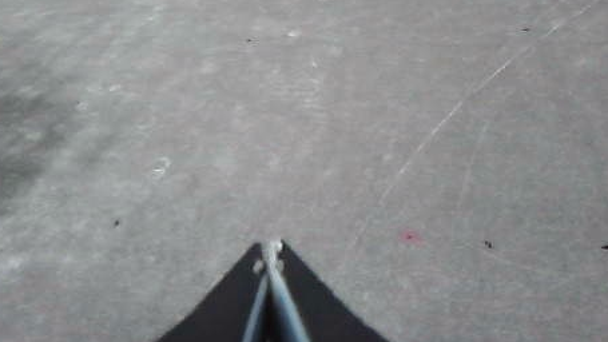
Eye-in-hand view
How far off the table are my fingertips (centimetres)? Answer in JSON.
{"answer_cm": 11.8}
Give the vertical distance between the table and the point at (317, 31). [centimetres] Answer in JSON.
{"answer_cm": 0.0}
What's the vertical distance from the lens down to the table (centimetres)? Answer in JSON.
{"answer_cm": 21.4}
